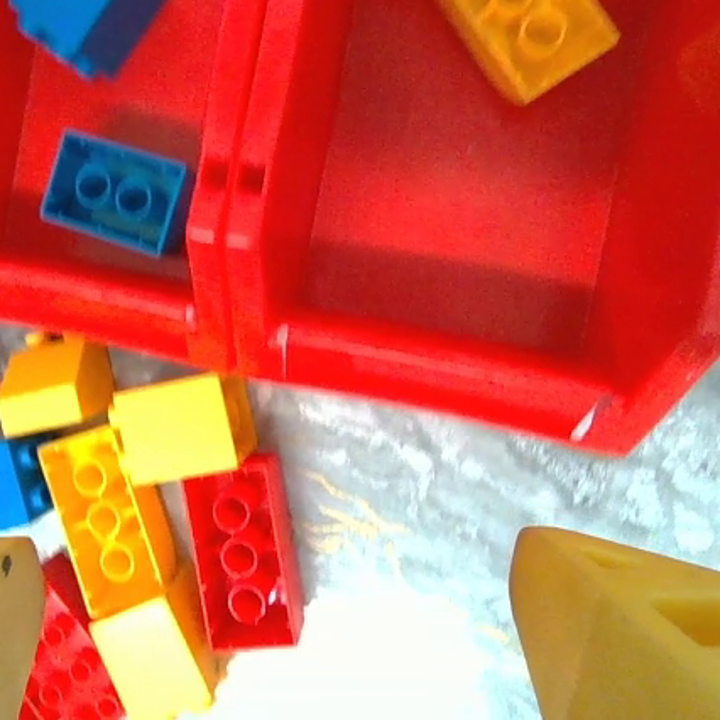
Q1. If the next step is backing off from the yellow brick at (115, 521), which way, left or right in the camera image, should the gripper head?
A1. right

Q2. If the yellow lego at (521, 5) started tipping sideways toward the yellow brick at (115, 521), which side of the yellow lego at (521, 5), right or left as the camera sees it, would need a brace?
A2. left

